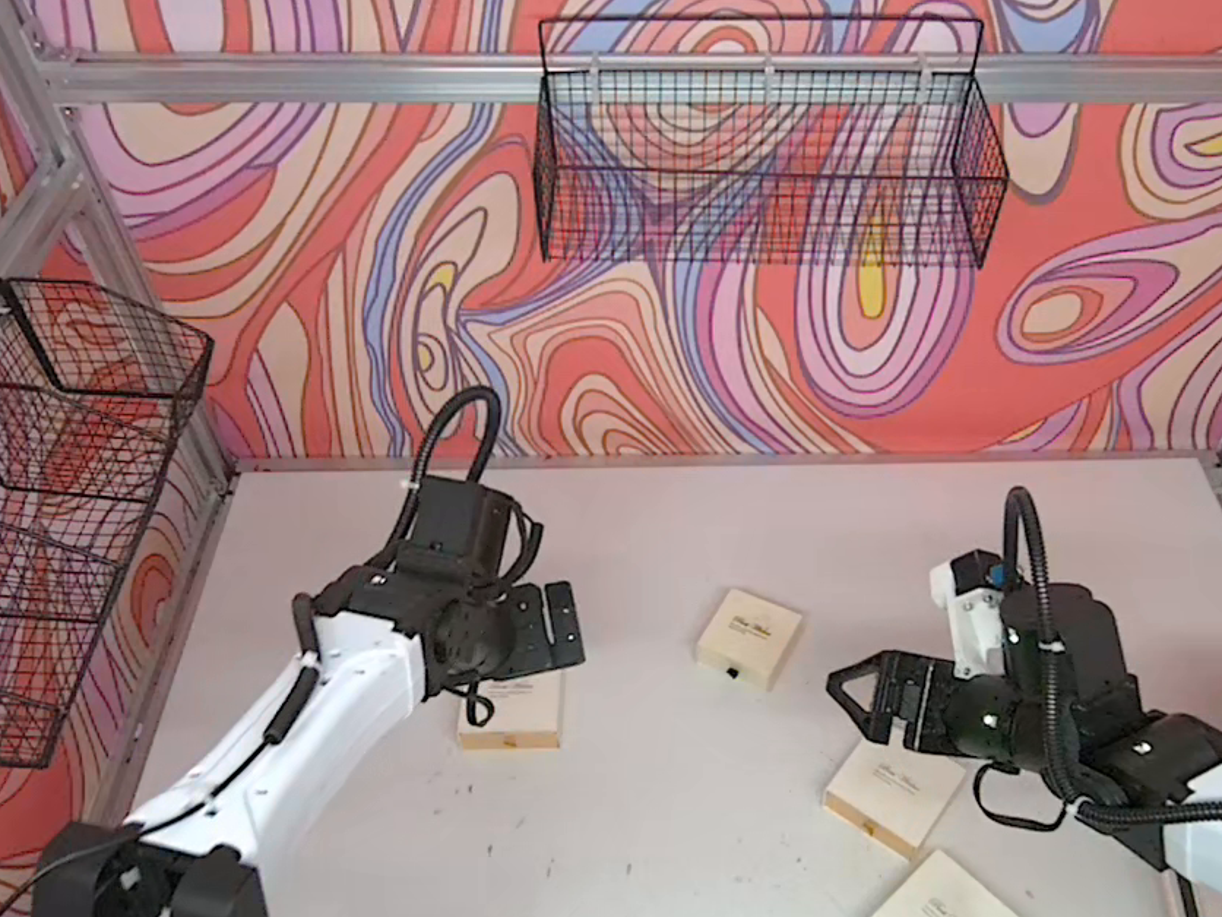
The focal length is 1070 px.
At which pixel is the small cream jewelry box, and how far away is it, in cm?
(746, 638), 102.8 cm
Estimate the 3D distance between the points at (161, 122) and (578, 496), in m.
0.546
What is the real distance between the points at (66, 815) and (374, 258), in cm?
59.7
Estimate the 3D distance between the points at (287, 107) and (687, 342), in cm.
44.2
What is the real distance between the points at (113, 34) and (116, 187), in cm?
14.6
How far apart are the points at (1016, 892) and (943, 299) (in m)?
0.592
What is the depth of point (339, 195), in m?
1.008
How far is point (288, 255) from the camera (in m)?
1.055
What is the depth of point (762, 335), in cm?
114.1
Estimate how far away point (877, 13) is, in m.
0.899
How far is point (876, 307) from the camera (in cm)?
111.6
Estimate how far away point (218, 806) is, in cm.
47.8
